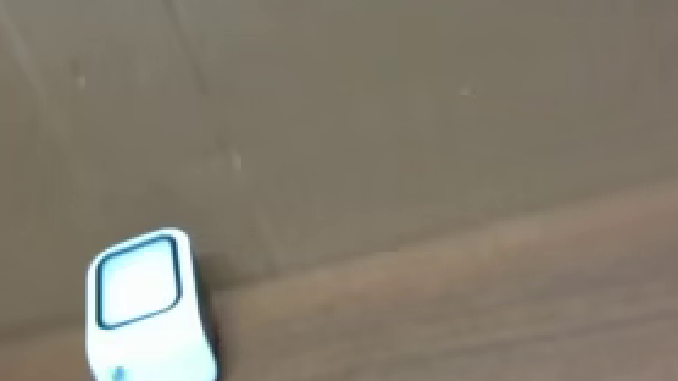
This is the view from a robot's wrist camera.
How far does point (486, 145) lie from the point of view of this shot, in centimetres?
66.1 cm
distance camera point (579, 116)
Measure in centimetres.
64.7 cm
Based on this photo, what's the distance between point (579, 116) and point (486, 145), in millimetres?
72 mm
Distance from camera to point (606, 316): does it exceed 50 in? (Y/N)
N
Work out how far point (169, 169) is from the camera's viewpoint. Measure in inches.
27.0 in
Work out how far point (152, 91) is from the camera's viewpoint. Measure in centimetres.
65.7 cm
